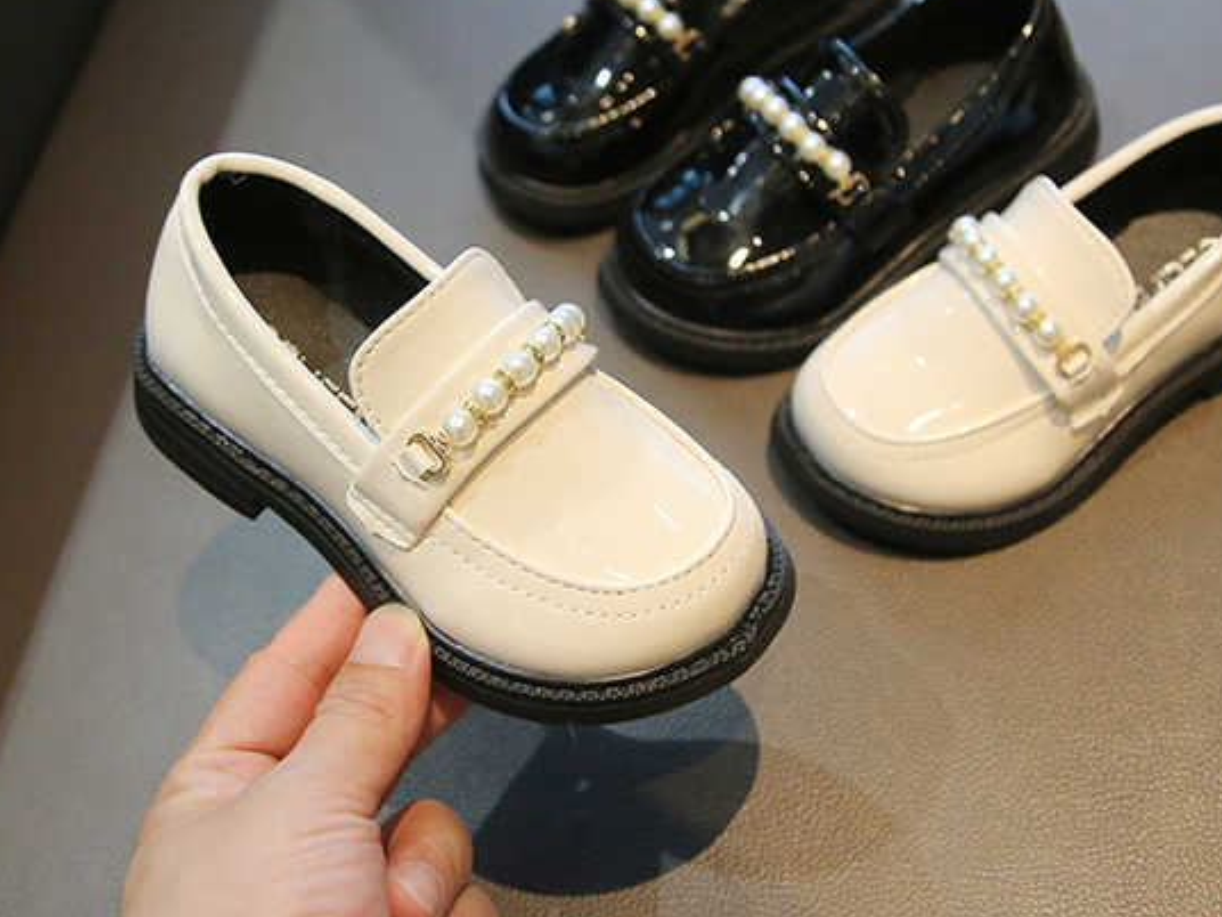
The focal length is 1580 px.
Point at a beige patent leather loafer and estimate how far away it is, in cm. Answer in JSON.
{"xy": [450, 452], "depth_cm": 35.6}
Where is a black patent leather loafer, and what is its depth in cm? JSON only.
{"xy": [851, 174], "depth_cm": 44.2}
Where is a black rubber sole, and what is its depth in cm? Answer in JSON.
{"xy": [372, 587], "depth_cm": 37.8}
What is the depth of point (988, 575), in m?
0.426
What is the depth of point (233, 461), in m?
0.390
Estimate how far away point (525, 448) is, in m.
0.364
